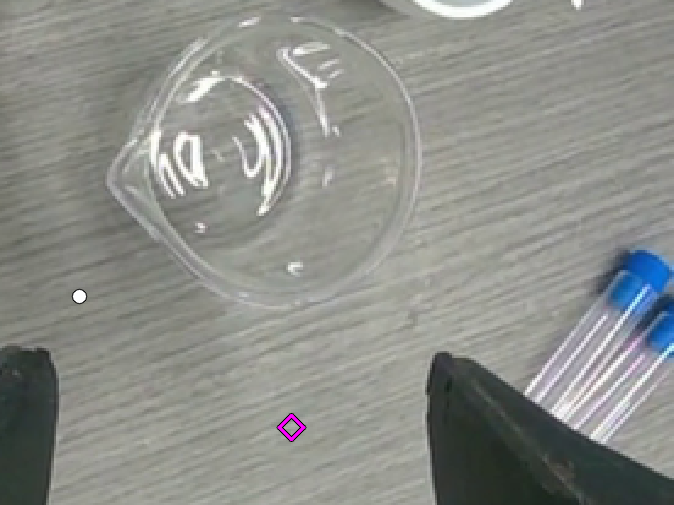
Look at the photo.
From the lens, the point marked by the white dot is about 9.8 inches away.
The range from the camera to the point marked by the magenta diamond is 10.7 inches.
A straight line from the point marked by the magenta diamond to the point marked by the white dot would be 2.7 inches long.
